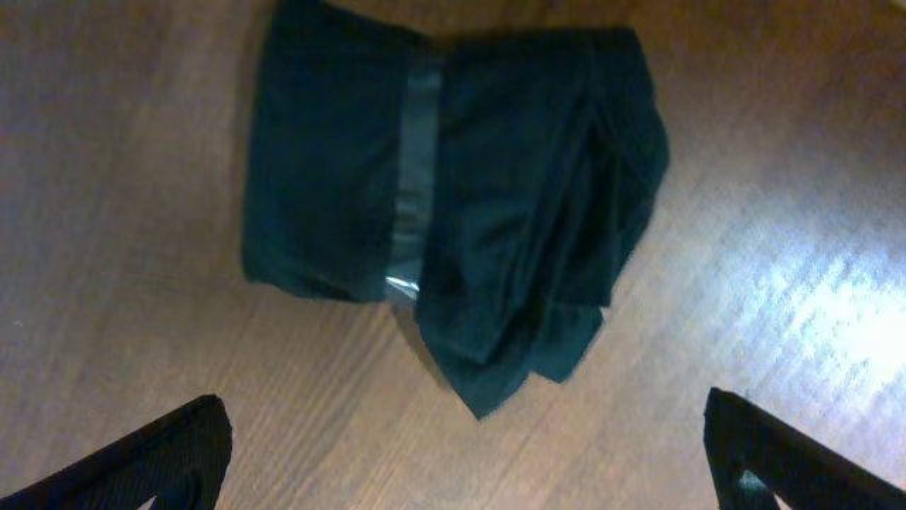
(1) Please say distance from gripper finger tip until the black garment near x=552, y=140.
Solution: 4.5 inches
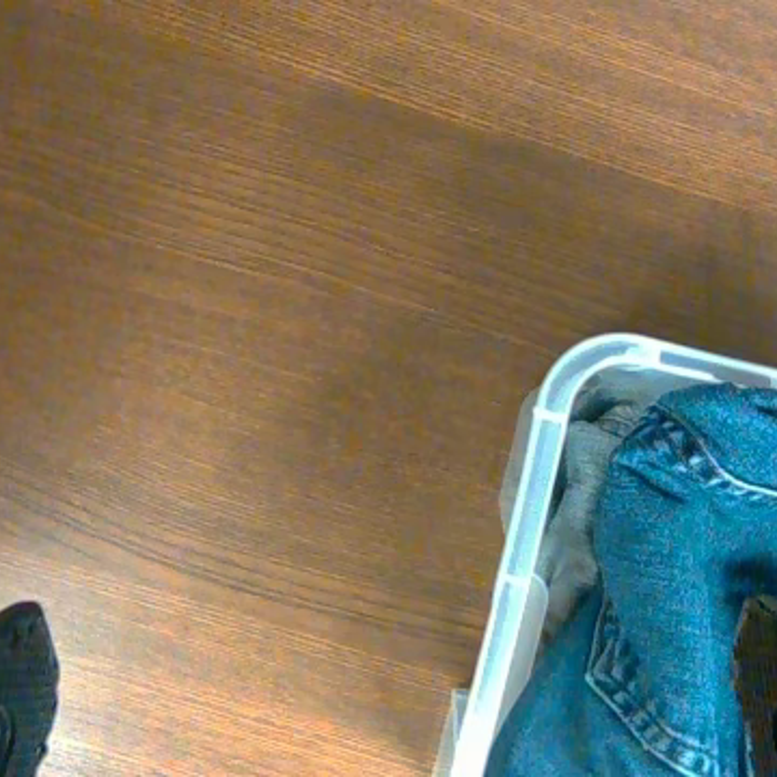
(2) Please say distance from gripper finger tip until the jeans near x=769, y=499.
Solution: 7.8 inches
